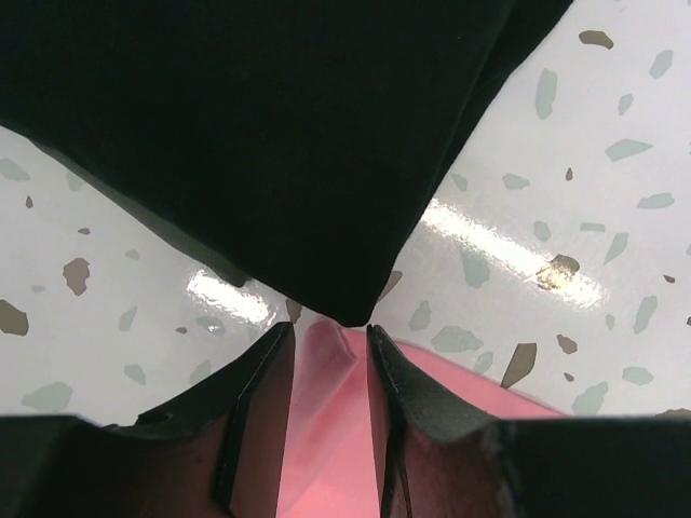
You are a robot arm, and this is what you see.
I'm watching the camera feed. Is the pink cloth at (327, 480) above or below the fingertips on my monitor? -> below
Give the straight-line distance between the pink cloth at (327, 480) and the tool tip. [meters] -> 0.095 m
